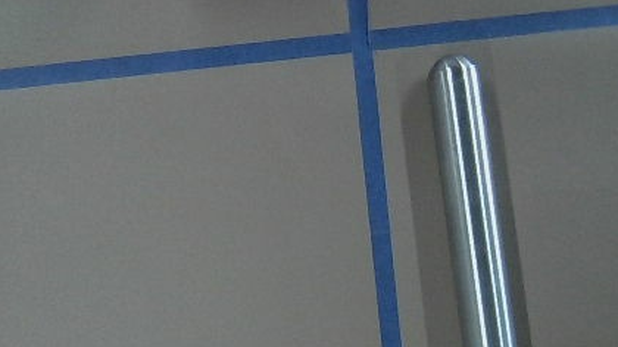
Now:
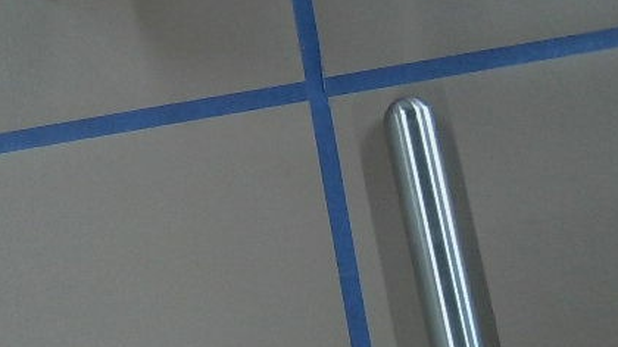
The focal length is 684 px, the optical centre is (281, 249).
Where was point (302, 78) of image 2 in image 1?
[347, 29]
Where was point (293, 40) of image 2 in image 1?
out of view
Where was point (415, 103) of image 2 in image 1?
[462, 61]
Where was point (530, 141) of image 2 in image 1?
[573, 110]
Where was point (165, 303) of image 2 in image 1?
[193, 250]
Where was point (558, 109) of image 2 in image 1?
[604, 79]
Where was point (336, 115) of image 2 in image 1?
[379, 69]
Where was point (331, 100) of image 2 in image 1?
[375, 54]
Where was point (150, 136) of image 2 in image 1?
[189, 78]
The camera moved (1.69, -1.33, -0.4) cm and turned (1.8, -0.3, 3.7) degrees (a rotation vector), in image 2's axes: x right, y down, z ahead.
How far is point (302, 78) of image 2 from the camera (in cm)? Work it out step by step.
Same point in image 1: (347, 29)
Lens distortion: small
Corrected for the turn = (347, 29) rotated by (-1.8, 0.3, -3.7) degrees = (336, 49)
Shift in x = 336 - 302 = 34 px
Pixels from centre = 336 - 281 = 55 px
Depth = (focal length * move right - pixels from centre * move ahead) / shift = (684 * 1.69 - 55 * (-0.4)) / 34 = (1155.96 - (-22)) / 34 = 1177.96 / 34 = 34.6 cm
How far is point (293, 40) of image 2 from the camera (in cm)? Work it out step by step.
Same point in image 1: out of view, so can't triangulate
Depth by eye ~ 34.0 cm
